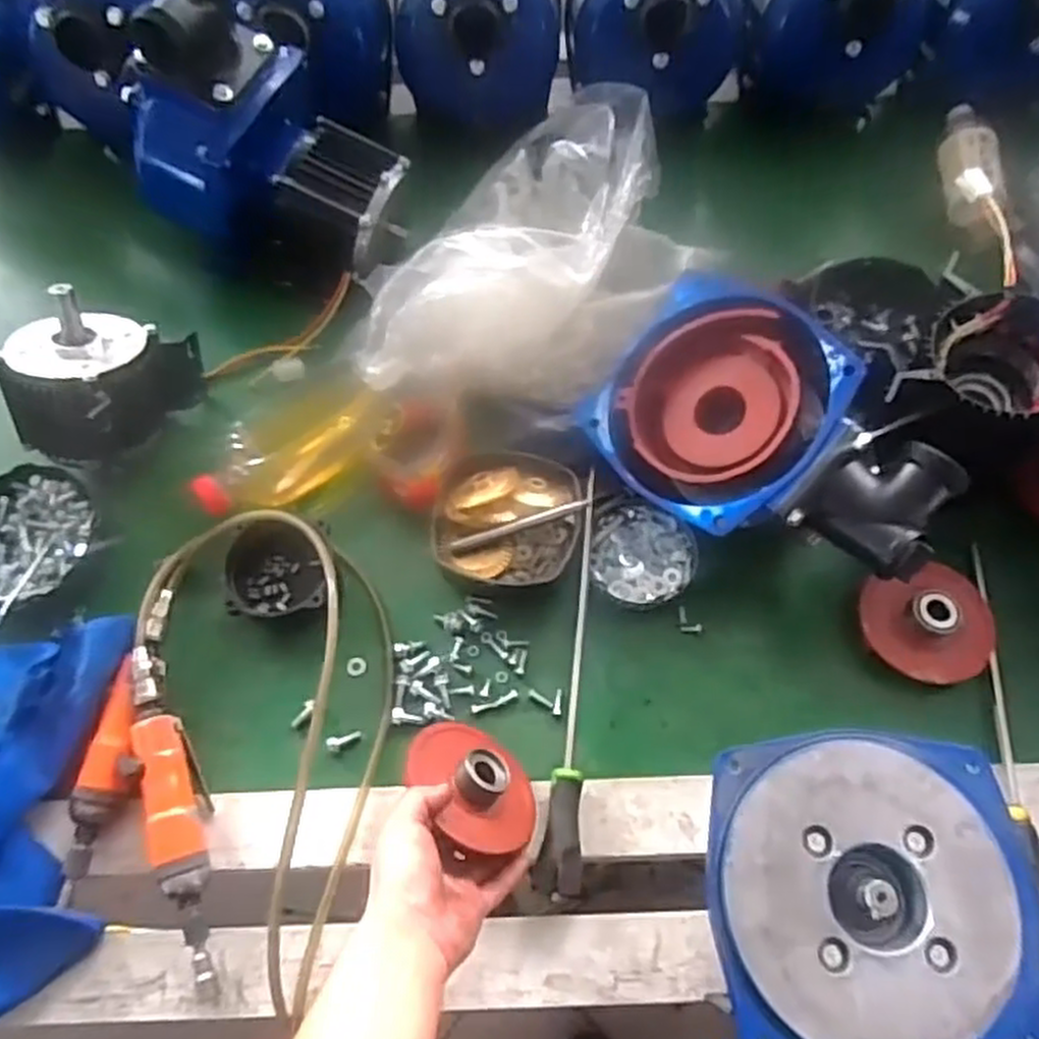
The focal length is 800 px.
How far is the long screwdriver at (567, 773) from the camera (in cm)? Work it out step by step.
Edge pixels: (586, 480), (573, 903)
Actual span across the line of sight ≈ 37.1 cm
Span in the image = √((586 − 573)² + (903 − 480)²) = 423 px
Distance = focal length × actual span ÷ span in the image = 800 × 37.1 ÷ 423 = 70.2 cm
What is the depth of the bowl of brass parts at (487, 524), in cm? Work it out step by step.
Edge pixels: (431, 517), (583, 517)
Actual span across the line of sight ≈ 14.4 cm
Span in the image = 583 − 431 = 152 px
Distance = focal length × actual span ÷ span in the image = 800 × 14.4 ÷ 152 = 75.8 cm
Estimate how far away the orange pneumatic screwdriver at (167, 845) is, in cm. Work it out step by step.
Edge pixels: (158, 657), (198, 994)
Actual span across the line of sight ≈ 27.9 cm
Span in the image = √((198 − 158)² + (994 − 657)²) = 339 px
Distance = focal length × actual span ÷ span in the image = 800 × 27.9 ÷ 339 = 65.8 cm
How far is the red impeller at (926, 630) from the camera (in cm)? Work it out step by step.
Edge pixels: (857, 623), (994, 623)
Actual span across the line of sight ≈ 12.2 cm
Span in the image = 994 − 857 = 137 px
Distance = focal length × actual span ÷ span in the image = 800 × 12.2 ÷ 137 = 71.2 cm
